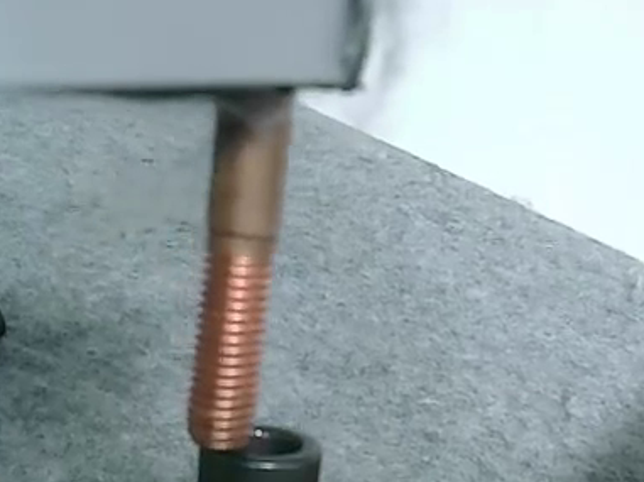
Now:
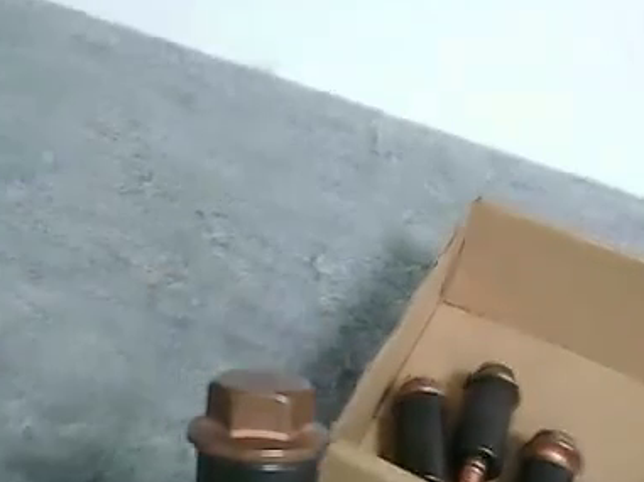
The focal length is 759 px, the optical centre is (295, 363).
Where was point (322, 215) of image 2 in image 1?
[571, 354]
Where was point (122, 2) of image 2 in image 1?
[396, 126]
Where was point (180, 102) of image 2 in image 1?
[438, 223]
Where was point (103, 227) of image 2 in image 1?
[360, 331]
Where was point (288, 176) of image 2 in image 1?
[539, 310]
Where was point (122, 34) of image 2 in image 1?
[390, 154]
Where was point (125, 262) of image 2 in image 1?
[378, 368]
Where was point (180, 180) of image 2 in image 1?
[434, 297]
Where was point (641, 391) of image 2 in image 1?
out of view
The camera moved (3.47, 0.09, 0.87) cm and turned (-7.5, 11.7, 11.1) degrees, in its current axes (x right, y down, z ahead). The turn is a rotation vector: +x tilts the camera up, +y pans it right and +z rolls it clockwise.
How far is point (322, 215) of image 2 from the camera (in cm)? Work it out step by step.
In image 1: (571, 354)
Lens distortion: small
Corrected for the turn = (571, 354) rotated by (7.5, -11.7, -11.1) degrees = (393, 220)
Disparity in x = 393 − 322 = 71 px
Pixels from centre = 393 − 295 = 98 px
Depth = (focal length × move right − pixels from centre × move ahead) ÷ disparity = (759 × 3.47 − 98 × 0.87) ÷ 71 = (2633.73 − 85.26) ÷ 71 = 2548.47 ÷ 71 = 35.9 cm
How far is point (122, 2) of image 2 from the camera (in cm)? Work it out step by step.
In image 1: (396, 126)
Lens distortion: small
Corrected for the turn = (396, 126) rotated by (7.5, -11.7, -11.1) degrees = (182, 11)
Disparity in x = 182 − 122 = 60 px
Pixels from centre = 182 − 295 = -113 px
Depth = (focal length × move right − pixels from centre × move ahead) ÷ disparity = (759 × 3.47 − (-113) × 0.87) ÷ 60 = (2633.73 − (-98.31)) ÷ 60 = 2732.04 ÷ 60 = 45.5 cm
